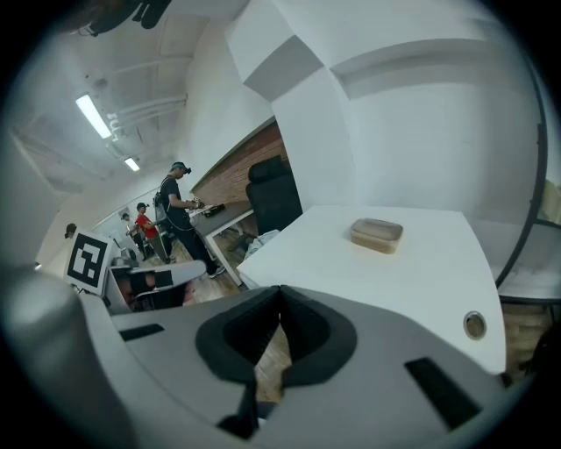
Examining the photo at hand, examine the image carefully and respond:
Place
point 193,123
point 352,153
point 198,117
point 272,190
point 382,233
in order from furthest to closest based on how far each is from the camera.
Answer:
point 193,123, point 198,117, point 272,190, point 352,153, point 382,233

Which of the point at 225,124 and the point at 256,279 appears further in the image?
the point at 225,124

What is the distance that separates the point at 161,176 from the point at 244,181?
3.955m

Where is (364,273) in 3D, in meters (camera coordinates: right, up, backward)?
(0.230, -0.137, -0.309)

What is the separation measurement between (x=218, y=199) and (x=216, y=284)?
1865mm

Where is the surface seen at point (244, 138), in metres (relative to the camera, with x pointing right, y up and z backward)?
(-0.319, 0.798, -1.110)

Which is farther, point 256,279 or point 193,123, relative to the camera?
point 193,123

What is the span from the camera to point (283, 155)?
1081 mm

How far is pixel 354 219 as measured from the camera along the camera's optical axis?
54.7 centimetres

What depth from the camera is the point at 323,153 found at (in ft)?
2.119

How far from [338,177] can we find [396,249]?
0.460m

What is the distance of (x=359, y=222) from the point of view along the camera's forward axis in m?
0.441

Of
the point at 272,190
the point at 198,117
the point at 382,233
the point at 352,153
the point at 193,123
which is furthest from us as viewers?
the point at 193,123

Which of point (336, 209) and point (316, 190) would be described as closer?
point (336, 209)

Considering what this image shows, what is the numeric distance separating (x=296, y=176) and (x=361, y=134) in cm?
47.2

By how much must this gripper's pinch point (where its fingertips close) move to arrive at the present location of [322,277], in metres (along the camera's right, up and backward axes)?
(0.129, -0.103, -0.243)

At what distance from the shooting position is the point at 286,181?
41.26 inches

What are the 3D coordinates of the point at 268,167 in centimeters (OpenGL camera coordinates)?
(-8.5, 46.6, -106.2)

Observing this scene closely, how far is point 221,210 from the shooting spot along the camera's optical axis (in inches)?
74.20

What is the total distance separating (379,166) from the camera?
61.9 cm

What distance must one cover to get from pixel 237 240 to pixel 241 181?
1.019m

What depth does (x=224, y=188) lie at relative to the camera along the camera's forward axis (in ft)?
7.389

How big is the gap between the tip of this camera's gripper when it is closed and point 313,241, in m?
0.429

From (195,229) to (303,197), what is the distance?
4.535 ft

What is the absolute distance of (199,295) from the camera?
1.449 meters

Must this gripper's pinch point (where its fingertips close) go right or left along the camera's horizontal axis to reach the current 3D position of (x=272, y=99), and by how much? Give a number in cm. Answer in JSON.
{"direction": "left", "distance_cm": 3.5}

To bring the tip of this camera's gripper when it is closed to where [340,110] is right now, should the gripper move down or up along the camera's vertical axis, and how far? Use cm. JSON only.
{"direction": "up", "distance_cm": 56.4}
